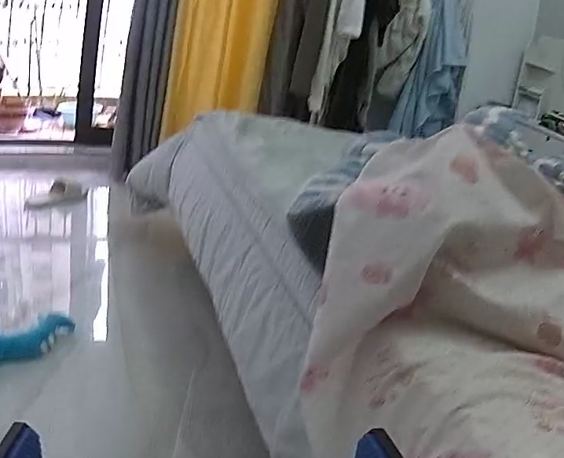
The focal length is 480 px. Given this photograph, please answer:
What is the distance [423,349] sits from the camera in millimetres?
420

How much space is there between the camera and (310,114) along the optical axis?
1983 mm

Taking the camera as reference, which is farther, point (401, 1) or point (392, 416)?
point (401, 1)

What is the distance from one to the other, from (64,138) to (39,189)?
585 mm

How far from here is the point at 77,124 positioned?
2.078 metres

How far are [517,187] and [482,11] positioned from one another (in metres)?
2.426

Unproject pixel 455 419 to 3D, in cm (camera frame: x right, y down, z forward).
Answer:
(14.5, 14.6, 35.2)

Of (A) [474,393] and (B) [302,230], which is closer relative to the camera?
(A) [474,393]

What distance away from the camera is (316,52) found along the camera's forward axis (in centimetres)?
188.8

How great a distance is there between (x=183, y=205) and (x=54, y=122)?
5.933 feet

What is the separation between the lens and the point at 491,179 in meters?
0.457

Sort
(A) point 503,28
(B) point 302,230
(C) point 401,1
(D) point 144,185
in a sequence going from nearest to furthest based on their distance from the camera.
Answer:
(B) point 302,230 < (D) point 144,185 < (C) point 401,1 < (A) point 503,28

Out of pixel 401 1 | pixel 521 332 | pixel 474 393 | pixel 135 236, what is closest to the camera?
pixel 474 393

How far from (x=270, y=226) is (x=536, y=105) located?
8.038 ft

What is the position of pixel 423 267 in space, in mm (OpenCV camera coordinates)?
(127, 31, 420)

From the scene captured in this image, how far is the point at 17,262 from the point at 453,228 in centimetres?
116.6

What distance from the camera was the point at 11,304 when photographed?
3.294 feet

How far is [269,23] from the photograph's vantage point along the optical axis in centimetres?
192.3

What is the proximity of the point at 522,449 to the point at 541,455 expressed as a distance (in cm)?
1.7

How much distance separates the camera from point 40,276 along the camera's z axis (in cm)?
114.3

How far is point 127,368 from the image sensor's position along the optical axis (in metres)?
0.912

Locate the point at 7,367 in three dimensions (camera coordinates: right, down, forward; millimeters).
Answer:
(-539, 264, 817)

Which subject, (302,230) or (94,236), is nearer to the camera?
(302,230)
